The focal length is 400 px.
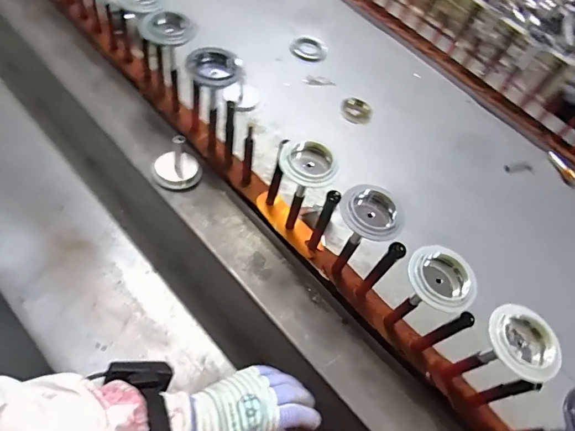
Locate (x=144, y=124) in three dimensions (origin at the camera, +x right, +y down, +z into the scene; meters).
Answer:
(-0.264, -0.168, 0.733)

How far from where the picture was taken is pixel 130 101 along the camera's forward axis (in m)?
0.757

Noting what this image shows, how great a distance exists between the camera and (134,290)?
746 mm

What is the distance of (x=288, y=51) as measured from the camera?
2.957 feet

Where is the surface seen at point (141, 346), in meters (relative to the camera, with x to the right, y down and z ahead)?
(-0.256, 0.229, 0.697)

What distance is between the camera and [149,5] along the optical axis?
614 millimetres

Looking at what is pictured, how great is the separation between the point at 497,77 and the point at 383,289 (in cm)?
60.0

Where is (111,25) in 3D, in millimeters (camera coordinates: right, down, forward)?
(-333, -360, 753)

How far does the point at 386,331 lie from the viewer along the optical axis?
58.9 cm

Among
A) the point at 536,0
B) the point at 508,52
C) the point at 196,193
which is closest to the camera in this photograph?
the point at 196,193

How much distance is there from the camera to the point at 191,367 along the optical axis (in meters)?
0.692

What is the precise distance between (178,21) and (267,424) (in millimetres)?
575

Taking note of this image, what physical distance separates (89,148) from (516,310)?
888 mm

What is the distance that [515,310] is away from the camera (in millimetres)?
449

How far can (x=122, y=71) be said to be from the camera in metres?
0.787

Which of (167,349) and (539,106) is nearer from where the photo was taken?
(167,349)

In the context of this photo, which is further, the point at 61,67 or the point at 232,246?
the point at 61,67

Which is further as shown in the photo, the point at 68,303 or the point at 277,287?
the point at 68,303

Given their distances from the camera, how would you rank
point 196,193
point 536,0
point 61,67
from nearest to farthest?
1. point 196,193
2. point 61,67
3. point 536,0

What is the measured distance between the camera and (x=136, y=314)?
28.58 inches

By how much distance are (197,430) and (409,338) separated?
325mm

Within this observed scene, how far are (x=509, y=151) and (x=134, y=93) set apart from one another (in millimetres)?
782

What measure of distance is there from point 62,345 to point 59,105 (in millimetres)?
543
